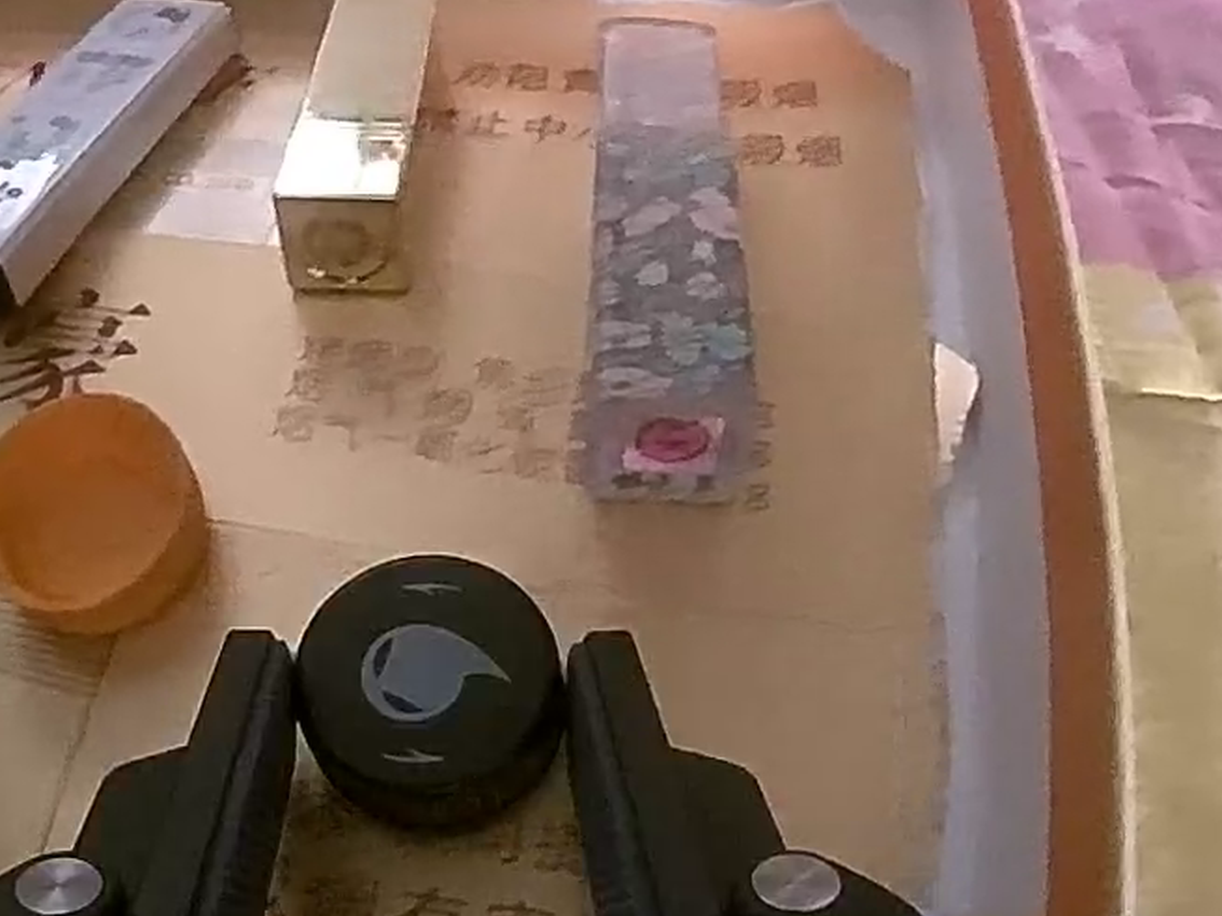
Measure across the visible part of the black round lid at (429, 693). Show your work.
Physical span ≈ 3.0 cm
Opposite edges: (429, 556), (429, 827)
Span in the image = 827 − 556 = 271 px
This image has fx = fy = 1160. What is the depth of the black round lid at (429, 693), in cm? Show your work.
Distance = focal length × physical span / span in the image = 1160 × 3.0 / 271 = 12.8 cm
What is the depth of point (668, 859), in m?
0.083
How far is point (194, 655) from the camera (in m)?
0.138
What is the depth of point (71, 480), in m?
0.141
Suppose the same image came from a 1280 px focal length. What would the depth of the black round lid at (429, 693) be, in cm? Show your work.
Distance = focal length × physical span / span in the image = 1280 × 3.0 / 271 = 14.2 cm
